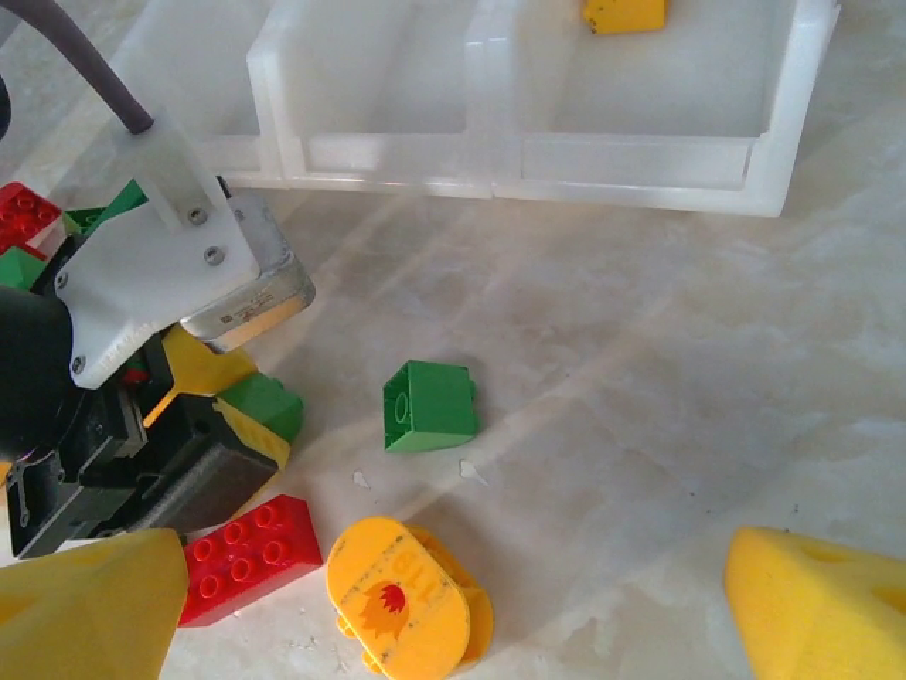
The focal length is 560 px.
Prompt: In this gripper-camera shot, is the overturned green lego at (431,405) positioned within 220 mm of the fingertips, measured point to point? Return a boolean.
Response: True

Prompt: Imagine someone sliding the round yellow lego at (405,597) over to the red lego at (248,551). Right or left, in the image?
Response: Left

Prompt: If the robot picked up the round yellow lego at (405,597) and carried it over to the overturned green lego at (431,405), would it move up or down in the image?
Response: Up

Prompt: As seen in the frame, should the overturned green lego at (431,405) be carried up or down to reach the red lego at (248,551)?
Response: Down

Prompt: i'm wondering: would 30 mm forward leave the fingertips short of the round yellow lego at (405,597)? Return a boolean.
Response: True

